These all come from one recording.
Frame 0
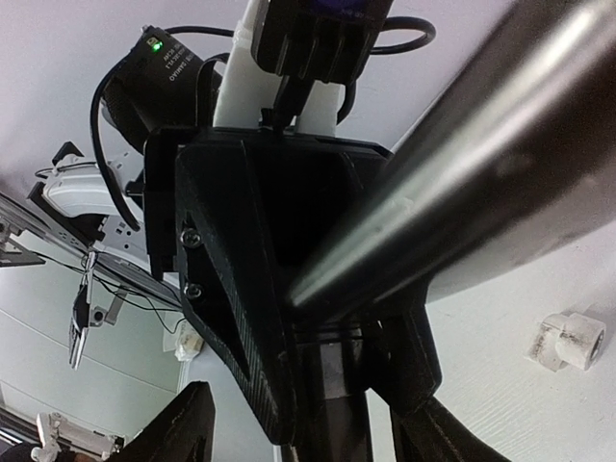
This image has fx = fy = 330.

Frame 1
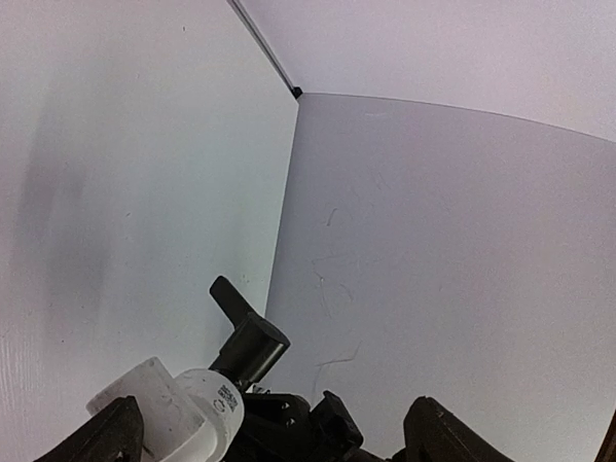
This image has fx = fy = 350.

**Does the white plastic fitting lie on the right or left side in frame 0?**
right

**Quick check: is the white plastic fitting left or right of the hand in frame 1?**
left

